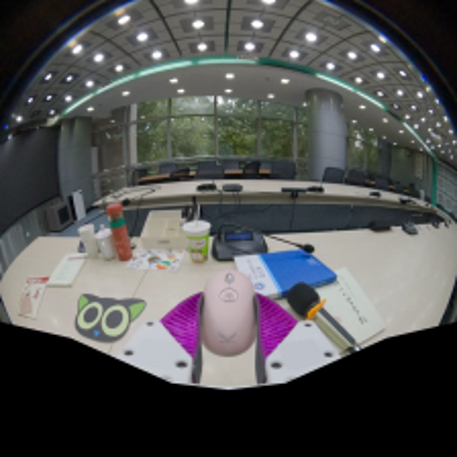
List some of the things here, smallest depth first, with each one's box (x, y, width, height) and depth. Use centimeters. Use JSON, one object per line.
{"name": "cat face coaster", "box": [75, 294, 72, 49], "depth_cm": 32.7}
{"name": "black conference microphone", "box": [286, 282, 75, 71], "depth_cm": 35.2}
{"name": "white notepad", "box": [316, 269, 70, 78], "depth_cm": 37.3}
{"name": "blue folder", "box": [259, 251, 78, 47], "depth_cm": 52.9}
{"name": "green paper cup", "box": [182, 220, 28, 43], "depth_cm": 55.2}
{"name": "white bottle", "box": [78, 224, 20, 35], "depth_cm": 55.5}
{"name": "white bottle", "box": [96, 224, 20, 37], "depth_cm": 56.7}
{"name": "red bottle", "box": [106, 204, 27, 57], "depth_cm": 59.2}
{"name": "colorful sticker sheet", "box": [129, 249, 57, 22], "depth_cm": 62.4}
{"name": "beige storage box", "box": [141, 210, 47, 39], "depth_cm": 72.3}
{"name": "black microphone", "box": [306, 184, 18, 10], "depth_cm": 175.0}

